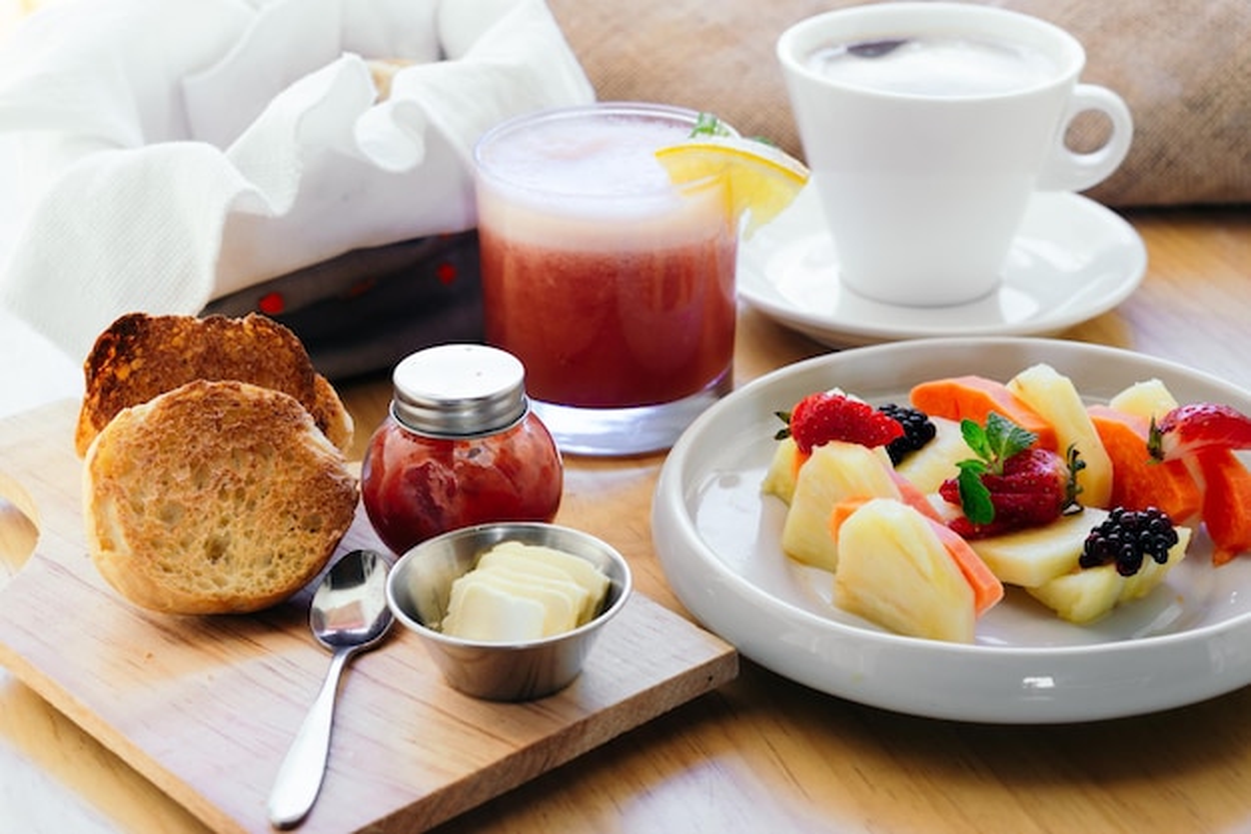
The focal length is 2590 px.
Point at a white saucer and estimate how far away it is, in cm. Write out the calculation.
Position in the image: (1028, 301)
Edge pixels: (740, 289), (1144, 269)
Span in pixels = sqrt((1144 - 740)^2 + (289 - 269)^2) = 404 px
Actual span: about 15.1 cm
Distance from the camera = focal length * actual span / span in pixels = 2590 * 15.1 / 404 = 96.8 cm
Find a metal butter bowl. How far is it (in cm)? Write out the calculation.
Position in the image: (500, 659)
Edge pixels: (388, 599), (610, 619)
Span in pixels = sqrt((610 - 388)^2 + (619 - 599)^2) = 223 px
Actual span: about 6.1 cm
Distance from the camera = focal length * actual span / span in pixels = 2590 * 6.1 / 223 = 70.8 cm
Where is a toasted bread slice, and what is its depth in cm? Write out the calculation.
Position in the image: (200, 357)
Edge pixels: (84, 363), (332, 387)
Span in pixels = sqrt((332 - 84)^2 + (387 - 363)^2) = 249 px
Actual span: about 7.7 cm
Distance from the camera = focal length * actual span / span in pixels = 2590 * 7.7 / 249 = 80.1 cm
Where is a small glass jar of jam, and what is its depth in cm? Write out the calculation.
Position in the image: (458, 449)
Edge pixels: (382, 541), (522, 369)
Span in pixels = sqrt((522 - 382)^2 + (541 - 369)^2) = 222 px
Actual span: about 6.6 cm
Distance from the camera = focal length * actual span / span in pixels = 2590 * 6.6 / 222 = 77.0 cm
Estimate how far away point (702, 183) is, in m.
0.836
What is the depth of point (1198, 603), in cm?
74.7
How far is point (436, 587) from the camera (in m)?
0.724
